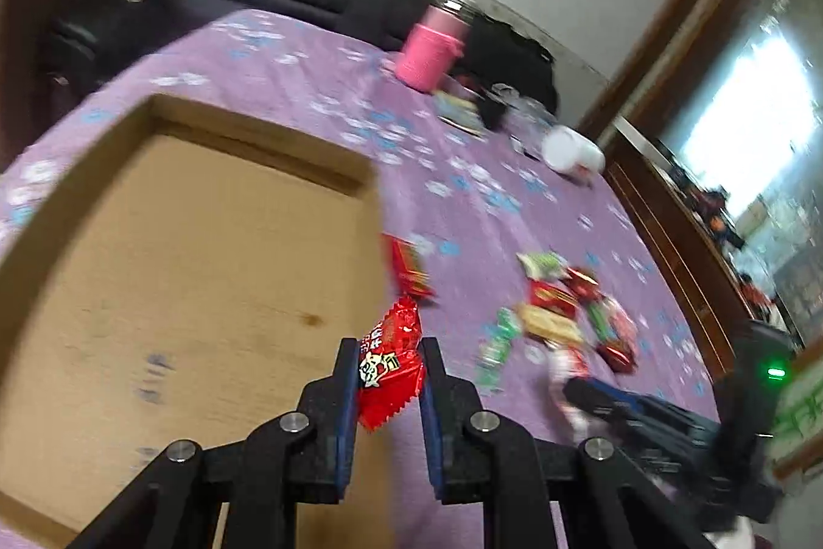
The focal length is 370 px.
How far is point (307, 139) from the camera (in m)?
0.290
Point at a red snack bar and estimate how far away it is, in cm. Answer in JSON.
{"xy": [411, 279], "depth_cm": 27.3}
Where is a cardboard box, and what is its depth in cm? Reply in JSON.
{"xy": [198, 269], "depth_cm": 20.9}
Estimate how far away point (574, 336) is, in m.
0.317
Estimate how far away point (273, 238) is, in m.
0.255
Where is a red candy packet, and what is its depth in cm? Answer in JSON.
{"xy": [391, 365], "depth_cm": 11.1}
